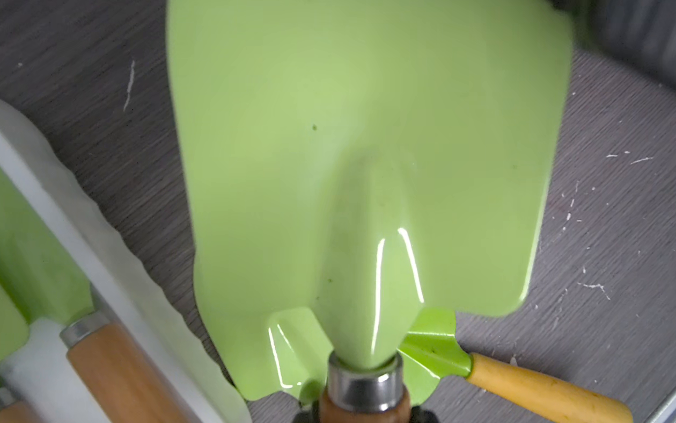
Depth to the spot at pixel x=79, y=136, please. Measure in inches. 7.0 in.
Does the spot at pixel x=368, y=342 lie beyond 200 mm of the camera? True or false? False.
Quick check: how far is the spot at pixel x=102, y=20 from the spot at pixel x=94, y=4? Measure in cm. 0.7 cm.
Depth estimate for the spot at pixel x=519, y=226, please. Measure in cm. 6.2 cm.
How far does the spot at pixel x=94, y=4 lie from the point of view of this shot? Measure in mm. 178 mm.
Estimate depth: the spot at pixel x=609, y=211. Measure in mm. 241 mm.
